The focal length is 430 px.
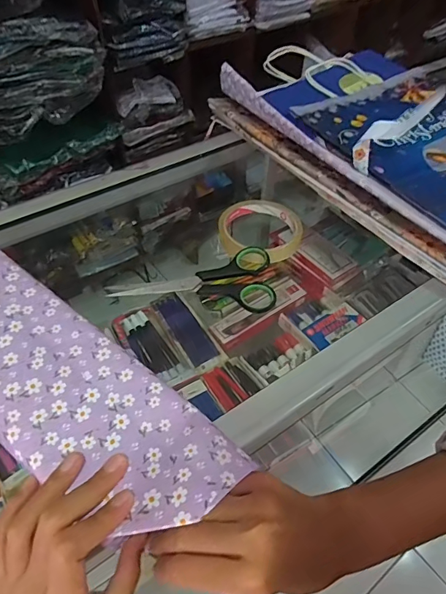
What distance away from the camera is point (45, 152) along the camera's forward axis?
113.1 centimetres

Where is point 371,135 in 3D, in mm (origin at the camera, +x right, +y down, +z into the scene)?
(173, -188, 497)

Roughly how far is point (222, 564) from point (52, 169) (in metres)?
1.165

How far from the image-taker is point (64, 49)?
999 millimetres

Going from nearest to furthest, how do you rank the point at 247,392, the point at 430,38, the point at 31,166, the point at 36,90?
the point at 247,392
the point at 36,90
the point at 31,166
the point at 430,38

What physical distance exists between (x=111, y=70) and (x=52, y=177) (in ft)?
1.073

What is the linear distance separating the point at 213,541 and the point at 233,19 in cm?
135.9

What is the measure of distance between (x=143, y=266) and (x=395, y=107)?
1367 millimetres

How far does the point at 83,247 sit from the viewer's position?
146.3cm

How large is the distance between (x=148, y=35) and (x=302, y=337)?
3.057 ft

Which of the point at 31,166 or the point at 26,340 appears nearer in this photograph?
the point at 26,340

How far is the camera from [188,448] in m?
0.250

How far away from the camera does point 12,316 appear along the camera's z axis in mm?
311

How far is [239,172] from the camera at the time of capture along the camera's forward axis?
1578 mm

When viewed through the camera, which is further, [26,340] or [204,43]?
[204,43]

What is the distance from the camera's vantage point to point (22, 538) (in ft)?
0.726

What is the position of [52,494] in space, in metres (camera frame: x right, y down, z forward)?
(-0.093, 0.108, 0.233)

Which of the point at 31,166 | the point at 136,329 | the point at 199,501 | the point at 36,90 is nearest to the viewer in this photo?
the point at 199,501

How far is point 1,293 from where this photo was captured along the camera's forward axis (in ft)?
1.066

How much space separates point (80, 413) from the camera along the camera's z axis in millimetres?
269

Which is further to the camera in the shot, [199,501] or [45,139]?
[45,139]

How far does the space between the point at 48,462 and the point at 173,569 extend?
9.4 centimetres

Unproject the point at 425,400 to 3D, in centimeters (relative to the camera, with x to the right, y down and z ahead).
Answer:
(71.3, 36.6, 150.6)
